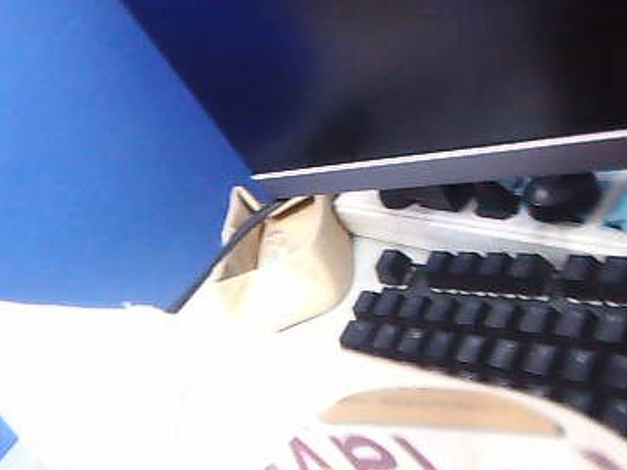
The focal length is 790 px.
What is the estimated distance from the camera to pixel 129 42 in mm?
580

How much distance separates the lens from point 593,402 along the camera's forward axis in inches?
12.59

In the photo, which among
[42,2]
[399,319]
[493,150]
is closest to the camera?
[493,150]

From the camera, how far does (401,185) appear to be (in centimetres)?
35.6

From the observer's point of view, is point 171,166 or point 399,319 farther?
point 171,166

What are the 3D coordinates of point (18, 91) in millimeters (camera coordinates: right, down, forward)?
(-202, -98, 536)

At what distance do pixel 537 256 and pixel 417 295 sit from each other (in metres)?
0.07

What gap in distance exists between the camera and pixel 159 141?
611mm

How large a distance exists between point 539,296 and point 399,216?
0.485ft

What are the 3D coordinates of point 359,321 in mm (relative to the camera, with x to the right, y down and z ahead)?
(27, 50, 461)

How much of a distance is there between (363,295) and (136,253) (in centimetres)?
22.3

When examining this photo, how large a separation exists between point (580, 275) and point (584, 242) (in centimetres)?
4.6

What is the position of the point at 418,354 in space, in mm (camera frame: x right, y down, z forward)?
(54, 60, 409)

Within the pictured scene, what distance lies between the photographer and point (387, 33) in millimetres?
289

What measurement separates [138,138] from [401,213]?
0.21 metres

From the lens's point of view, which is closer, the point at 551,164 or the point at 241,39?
the point at 551,164

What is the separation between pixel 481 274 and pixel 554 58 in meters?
0.17

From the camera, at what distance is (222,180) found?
0.66 metres

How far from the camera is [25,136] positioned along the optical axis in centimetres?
54.5

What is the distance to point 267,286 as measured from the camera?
0.56 meters

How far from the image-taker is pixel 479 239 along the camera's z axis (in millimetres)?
462

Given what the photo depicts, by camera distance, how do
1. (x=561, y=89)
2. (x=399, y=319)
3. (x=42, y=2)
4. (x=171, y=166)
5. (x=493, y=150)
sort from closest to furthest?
(x=561, y=89) → (x=493, y=150) → (x=399, y=319) → (x=42, y=2) → (x=171, y=166)

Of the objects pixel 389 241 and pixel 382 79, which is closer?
pixel 382 79
